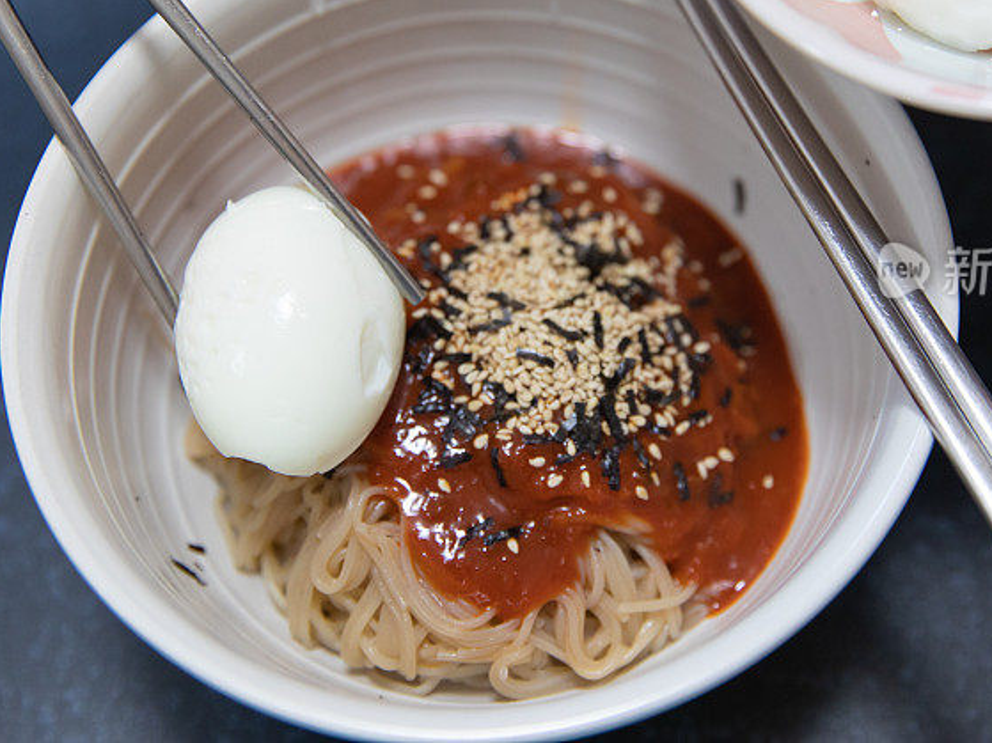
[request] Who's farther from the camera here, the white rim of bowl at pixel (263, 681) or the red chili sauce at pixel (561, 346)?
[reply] The red chili sauce
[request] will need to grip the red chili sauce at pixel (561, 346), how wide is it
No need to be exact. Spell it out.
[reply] Ninety millimetres
